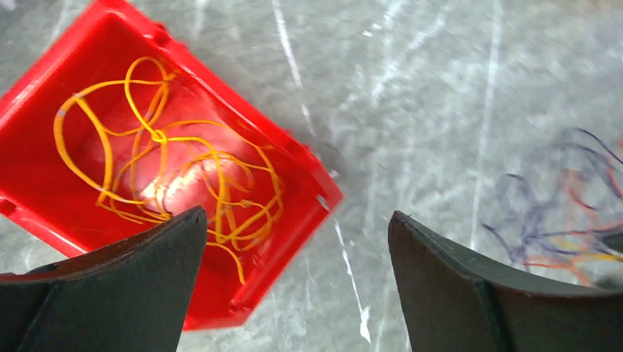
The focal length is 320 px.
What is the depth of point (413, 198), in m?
0.281
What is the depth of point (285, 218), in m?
0.228
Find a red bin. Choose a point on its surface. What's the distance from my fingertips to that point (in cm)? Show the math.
Where the fingertips would meet: at (297, 215), depth ~ 14.9 cm
Red bin: at (290, 158), depth ~ 18.0 cm
Ahead = object depth - fingertip depth = 18.0 - 14.9 = 3.1 cm
Right of the fingertips ~ -0.5 cm
Down from the fingertips ~ -2.9 cm
Distance = sqrt(ahead**2 + right**2 + down**2) = sqrt(3.1**2 + (-0.5)**2 + (-2.9)**2) = 4.3 cm
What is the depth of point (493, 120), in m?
0.294
